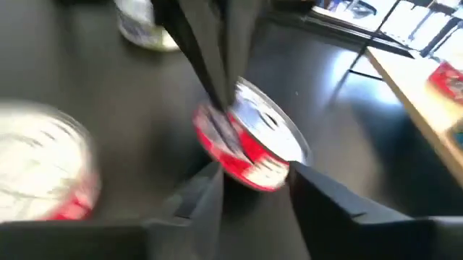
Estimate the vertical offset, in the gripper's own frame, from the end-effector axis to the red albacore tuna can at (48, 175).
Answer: Down 1.0 cm
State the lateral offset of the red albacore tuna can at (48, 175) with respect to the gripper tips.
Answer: Left 11.0 cm
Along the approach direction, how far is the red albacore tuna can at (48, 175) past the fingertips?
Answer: 1.2 cm
